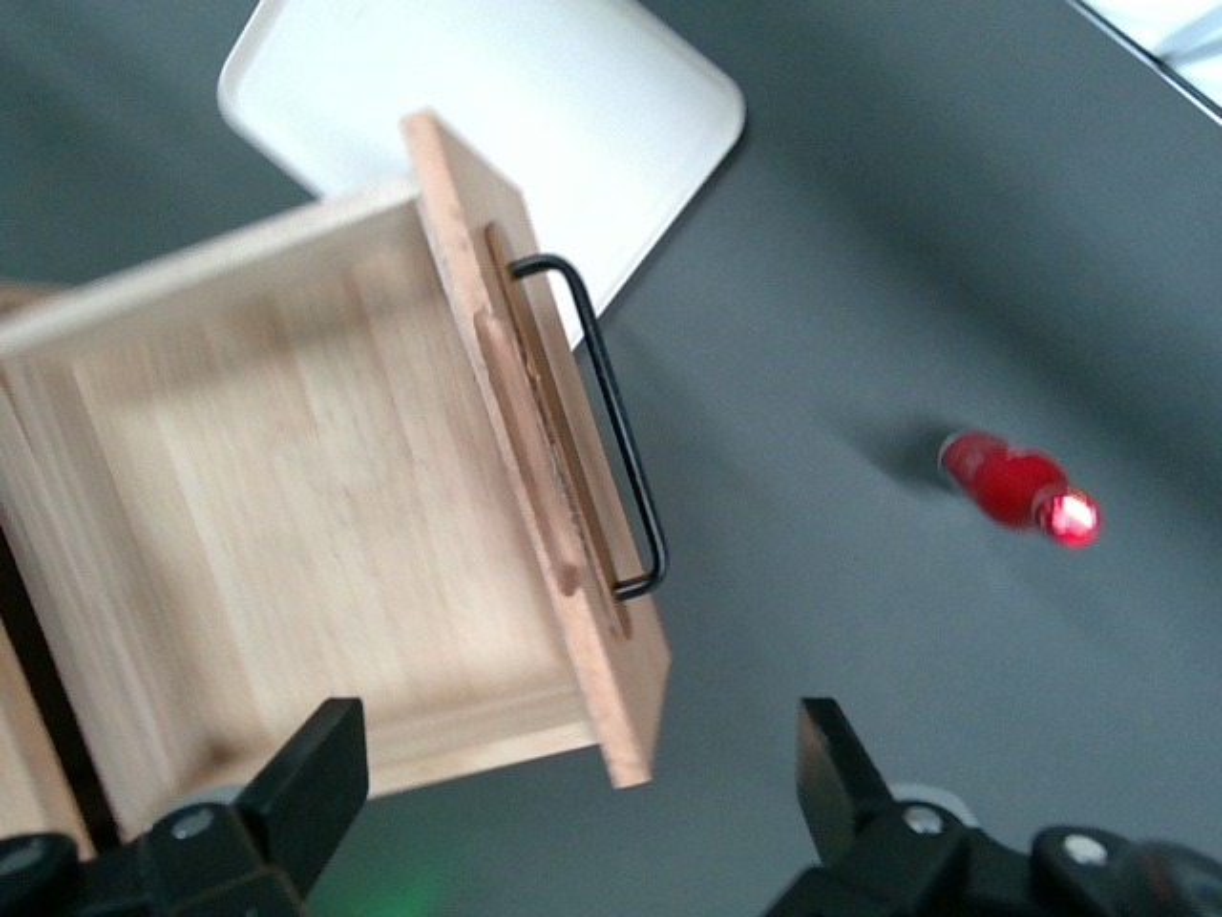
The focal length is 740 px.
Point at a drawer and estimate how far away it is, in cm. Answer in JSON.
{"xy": [287, 516], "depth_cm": 44.1}
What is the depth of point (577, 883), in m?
0.678
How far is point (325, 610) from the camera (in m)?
0.445
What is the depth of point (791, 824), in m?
0.635
